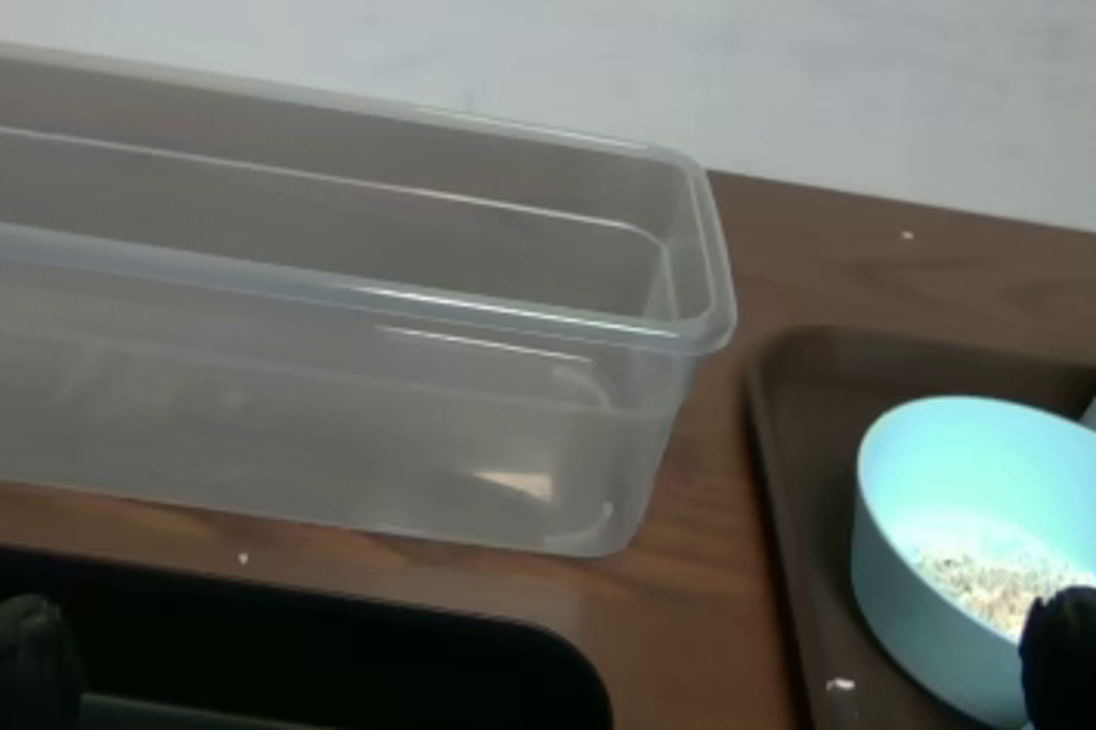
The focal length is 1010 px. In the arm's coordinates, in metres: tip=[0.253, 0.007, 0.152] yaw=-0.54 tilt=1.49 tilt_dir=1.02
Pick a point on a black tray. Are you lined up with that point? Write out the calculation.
Black tray: pixel (295, 716)
Going straight down, the gripper lands: below the picture
Gap right in the picture ≈ -0.040 m
Gap up in the picture ≈ 0.100 m
Picture right, in the arm's axes = (cos(yaw), sin(yaw)) = (cos(-0.54), sin(-0.54)) = (0.858, -0.514)
Picture up, in the arm's axes = (-sin(yaw), cos(yaw)) = (0.514, 0.858)
Move = gap right · picture right + gap up · picture up = -0.040 · (0.858, -0.514) + 0.100 · (0.514, 0.858) = (0.017, 0.106) m
Target = tip + move = (0.253, 0.007) + (0.017, 0.106) = (0.270, 0.113) m
Length of the move = √(0.017² + 0.106²) = 0.107 m
Lined up (within 0.02 m)? 0.107 ≥ 0.02, so no
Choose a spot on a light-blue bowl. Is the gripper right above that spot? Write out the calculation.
Light-blue bowl: pixel (992, 468)
Going straight down, the gripper lands: below the picture
Gap right in the picture ≈ 0.178 m
Gap up in the picture ≈ 0.206 m
Picture right, in the arm's axes = (cos(yaw), sin(yaw)) = (cos(-0.54), sin(-0.54)) = (0.858, -0.514)
Picture up, in the arm's axes = (-sin(yaw), cos(yaw)) = (0.514, 0.858)
Move = gap right · picture right + gap up · picture up = 0.178 · (0.858, -0.514) + 0.206 · (0.514, 0.858) = (0.259, 0.085) m
Target = tip + move = (0.253, 0.007) + (0.259, 0.085) = (0.512, 0.092) m
Length of the move = √(0.259² + 0.085²) = 0.273 m
Lined up (within 0.02 m)? 0.273 ≥ 0.02, so no
